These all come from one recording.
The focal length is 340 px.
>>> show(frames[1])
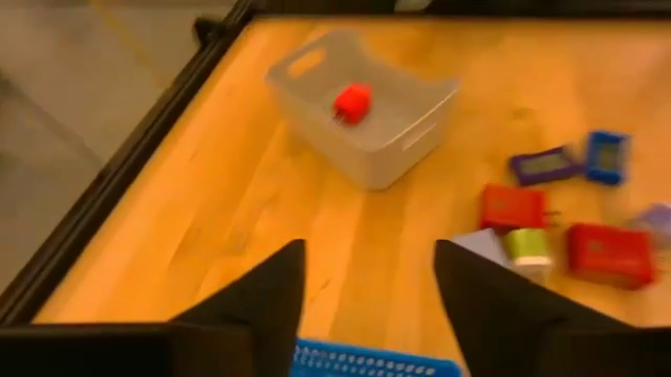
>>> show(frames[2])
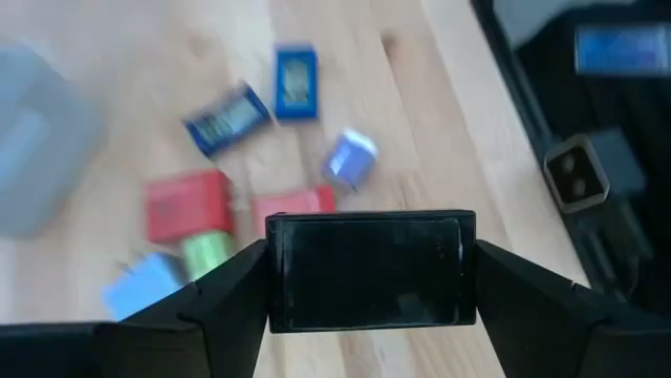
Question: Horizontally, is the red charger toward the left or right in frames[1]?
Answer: right

